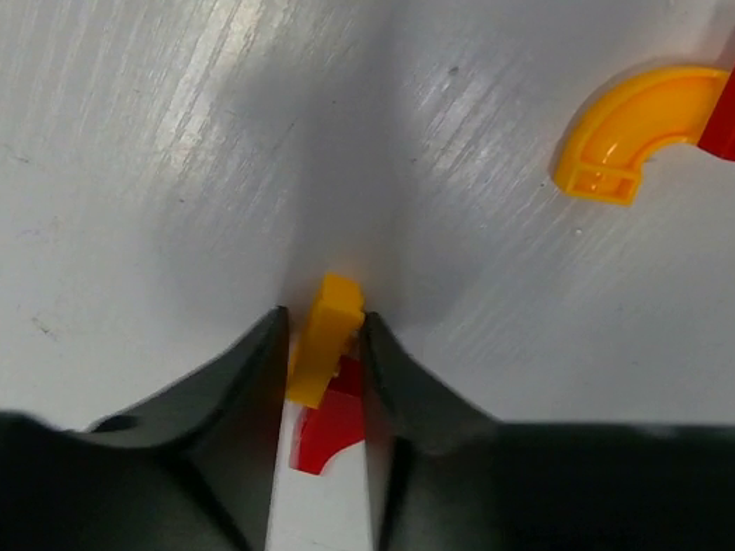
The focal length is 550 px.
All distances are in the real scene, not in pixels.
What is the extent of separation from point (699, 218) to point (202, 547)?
13.2cm

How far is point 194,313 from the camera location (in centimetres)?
14.9

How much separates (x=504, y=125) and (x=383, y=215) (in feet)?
0.115

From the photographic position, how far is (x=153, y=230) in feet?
0.450

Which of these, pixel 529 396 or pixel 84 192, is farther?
pixel 529 396

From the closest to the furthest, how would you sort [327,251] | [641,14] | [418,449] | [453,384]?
[418,449], [641,14], [327,251], [453,384]

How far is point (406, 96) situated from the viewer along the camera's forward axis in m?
0.122

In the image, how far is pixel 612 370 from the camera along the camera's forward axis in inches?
6.33

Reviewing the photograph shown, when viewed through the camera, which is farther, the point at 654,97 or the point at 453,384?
the point at 453,384

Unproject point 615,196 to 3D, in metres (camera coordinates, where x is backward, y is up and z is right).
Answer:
(-0.126, 0.018, 0.056)

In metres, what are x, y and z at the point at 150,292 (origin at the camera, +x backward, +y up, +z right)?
(-0.146, -0.005, -0.059)

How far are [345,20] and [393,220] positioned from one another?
0.156 ft

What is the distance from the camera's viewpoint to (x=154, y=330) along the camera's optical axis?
0.499 ft

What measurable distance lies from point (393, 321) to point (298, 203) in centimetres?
4.2

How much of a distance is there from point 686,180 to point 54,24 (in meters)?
0.148

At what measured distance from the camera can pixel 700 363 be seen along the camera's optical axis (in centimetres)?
16.0

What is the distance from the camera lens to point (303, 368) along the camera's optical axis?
0.138 meters

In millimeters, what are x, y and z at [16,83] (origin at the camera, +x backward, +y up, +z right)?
(-119, 44, -80)

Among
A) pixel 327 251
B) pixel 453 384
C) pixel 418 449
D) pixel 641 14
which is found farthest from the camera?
pixel 453 384

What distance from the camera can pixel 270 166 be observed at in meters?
0.129

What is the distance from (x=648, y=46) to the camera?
0.385ft
